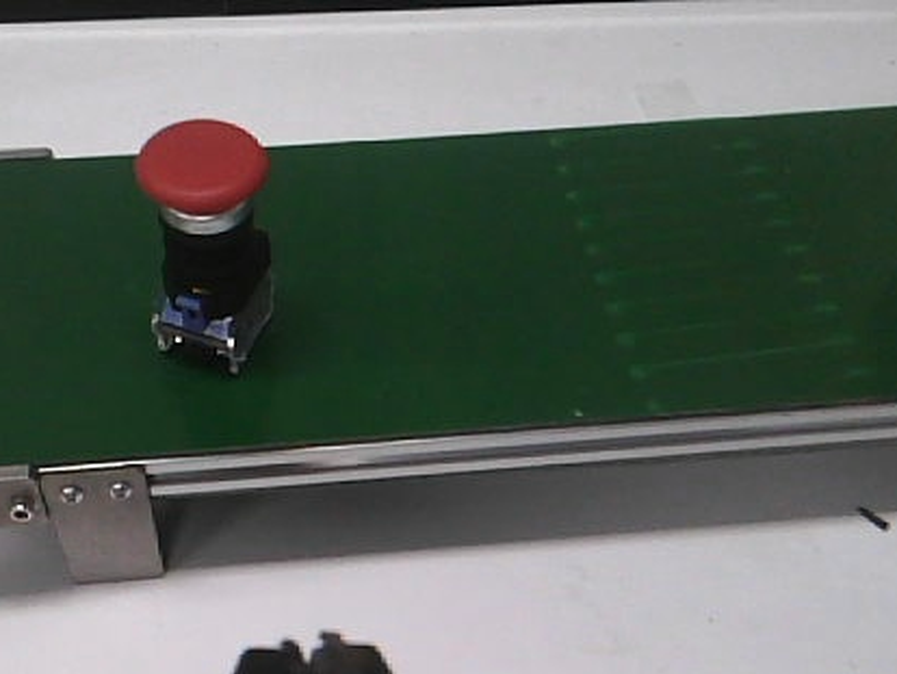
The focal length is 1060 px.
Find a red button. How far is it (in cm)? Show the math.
Location: (202, 167)
Endpoints: (135, 167), (267, 167)
Span in pixels = 267 − 135 = 132 px
Real span ≈ 3.9 cm
Distance from the camera = focal length × real span / span in pixels = 1060 × 3.9 / 132 = 31.3 cm
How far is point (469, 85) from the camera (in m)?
0.573
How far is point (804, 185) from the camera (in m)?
0.417
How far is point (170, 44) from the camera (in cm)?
58.9
